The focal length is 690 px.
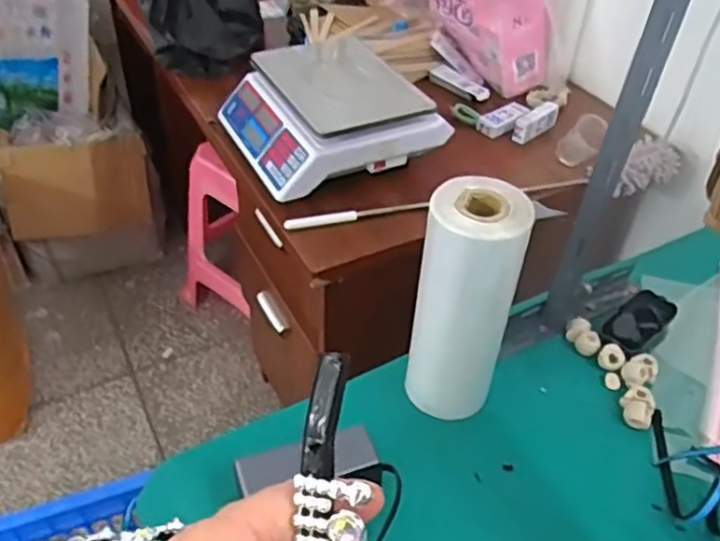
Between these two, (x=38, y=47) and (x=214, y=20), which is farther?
(x=38, y=47)

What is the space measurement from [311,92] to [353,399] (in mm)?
508

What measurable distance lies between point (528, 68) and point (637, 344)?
647 mm

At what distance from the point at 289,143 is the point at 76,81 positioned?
1.117 m

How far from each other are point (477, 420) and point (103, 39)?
66.53 inches

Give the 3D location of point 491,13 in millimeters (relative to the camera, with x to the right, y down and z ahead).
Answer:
(223, -433, 1156)

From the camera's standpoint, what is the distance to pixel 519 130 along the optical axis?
45.70 inches

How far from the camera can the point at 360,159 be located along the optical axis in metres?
1.005

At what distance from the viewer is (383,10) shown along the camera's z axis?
56.25 inches

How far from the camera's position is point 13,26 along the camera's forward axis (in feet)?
5.691

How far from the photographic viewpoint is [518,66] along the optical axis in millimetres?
1233

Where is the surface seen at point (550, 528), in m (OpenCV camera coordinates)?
(0.181, 0.245, 0.650)

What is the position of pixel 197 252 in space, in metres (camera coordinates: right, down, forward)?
(-0.428, -0.048, 1.801)

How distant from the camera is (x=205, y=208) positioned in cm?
174.6

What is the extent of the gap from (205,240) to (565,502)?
1326mm

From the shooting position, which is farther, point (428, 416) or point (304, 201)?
point (304, 201)

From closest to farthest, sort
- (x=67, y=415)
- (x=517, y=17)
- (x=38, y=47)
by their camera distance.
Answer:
(x=517, y=17)
(x=67, y=415)
(x=38, y=47)

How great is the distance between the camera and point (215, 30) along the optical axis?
1330 mm

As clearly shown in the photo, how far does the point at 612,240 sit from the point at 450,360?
0.773 metres

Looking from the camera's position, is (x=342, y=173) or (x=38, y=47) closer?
(x=342, y=173)

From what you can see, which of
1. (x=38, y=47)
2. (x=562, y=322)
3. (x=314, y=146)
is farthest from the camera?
(x=38, y=47)

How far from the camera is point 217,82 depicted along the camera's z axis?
4.333 ft

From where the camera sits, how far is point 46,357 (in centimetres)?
172.2
